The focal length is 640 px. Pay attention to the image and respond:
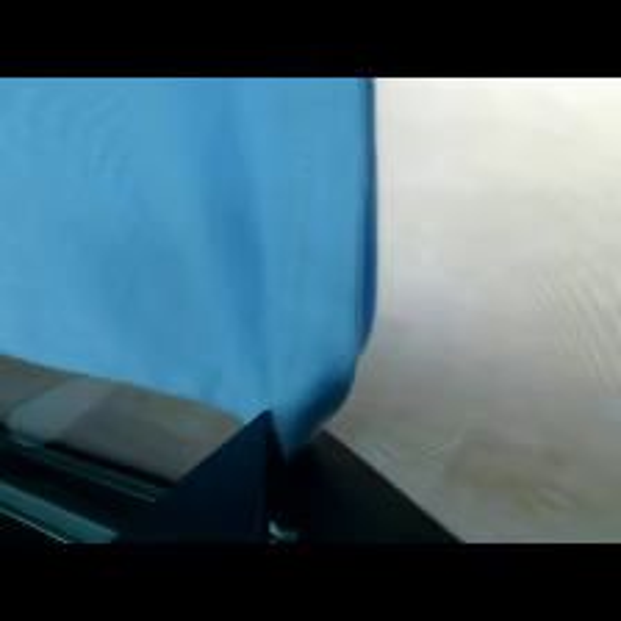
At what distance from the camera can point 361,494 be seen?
0.115 meters

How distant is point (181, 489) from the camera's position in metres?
0.118

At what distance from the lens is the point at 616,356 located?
5.20 inches

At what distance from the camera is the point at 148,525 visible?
103 millimetres

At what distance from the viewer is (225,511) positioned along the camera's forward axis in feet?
0.358

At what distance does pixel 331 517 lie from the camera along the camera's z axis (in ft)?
0.360

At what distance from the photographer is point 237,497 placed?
0.115m
